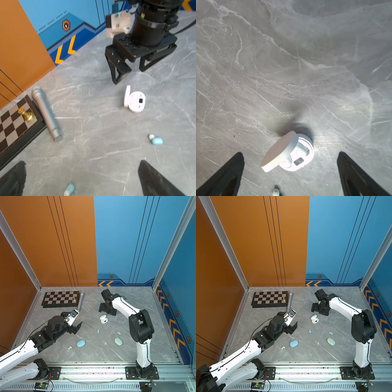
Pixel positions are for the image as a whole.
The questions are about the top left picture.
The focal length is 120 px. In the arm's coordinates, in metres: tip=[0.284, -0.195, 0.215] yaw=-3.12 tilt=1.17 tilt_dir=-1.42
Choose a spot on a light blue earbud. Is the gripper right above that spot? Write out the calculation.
Light blue earbud: pixel (156, 140)
Where the gripper would land: (110, 188)
Gap right in the image: about 0.116 m
Gap up in the image: about 0.075 m
Image right, in the arm's axes = (cos(yaw), sin(yaw)) = (cos(-3.12), sin(-3.12)) = (-1.000, -0.022)
Image up, in the arm's axes = (-sin(yaw), cos(yaw)) = (0.022, -1.000)
Move = gap right * image right + gap up * image up = 0.116 * (-1.000, -0.022) + 0.075 * (0.022, -1.000) = (-0.114, -0.078) m
Target = tip + move = (0.284, -0.195) + (-0.114, -0.078) = (0.170, -0.273) m
Length of the move = sqrt((-0.114)^2 + (-0.078)^2) = 0.138 m
Lined up (within 0.02 m)? 0.138 >= 0.02, so no
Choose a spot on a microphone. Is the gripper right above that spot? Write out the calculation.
Microphone: pixel (46, 114)
Where the gripper would land: (110, 188)
Gap right in the image: about -0.169 m
Gap up in the image: about 0.187 m
Image right, in the arm's axes = (cos(yaw), sin(yaw)) = (cos(-3.12), sin(-3.12)) = (-1.000, -0.022)
Image up, in the arm's axes = (-sin(yaw), cos(yaw)) = (0.022, -1.000)
Move = gap right * image right + gap up * image up = -0.169 * (-1.000, -0.022) + 0.187 * (0.022, -1.000) = (0.173, -0.183) m
Target = tip + move = (0.284, -0.195) + (0.173, -0.183) = (0.457, -0.378) m
Length of the move = sqrt(0.173^2 + (-0.183)^2) = 0.252 m
Lined up (within 0.02 m)? 0.252 >= 0.02, so no
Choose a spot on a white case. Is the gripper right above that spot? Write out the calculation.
White case: pixel (135, 104)
Where the gripper would land: (110, 188)
Gap right in the image: about 0.098 m
Gap up in the image: about 0.163 m
Image right, in the arm's axes = (cos(yaw), sin(yaw)) = (cos(-3.12), sin(-3.12)) = (-1.000, -0.022)
Image up, in the arm's axes = (-sin(yaw), cos(yaw)) = (0.022, -1.000)
Move = gap right * image right + gap up * image up = 0.098 * (-1.000, -0.022) + 0.163 * (0.022, -1.000) = (-0.094, -0.165) m
Target = tip + move = (0.284, -0.195) + (-0.094, -0.165) = (0.190, -0.360) m
Length of the move = sqrt((-0.094)^2 + (-0.165)^2) = 0.190 m
Lined up (within 0.02 m)? 0.190 >= 0.02, so no
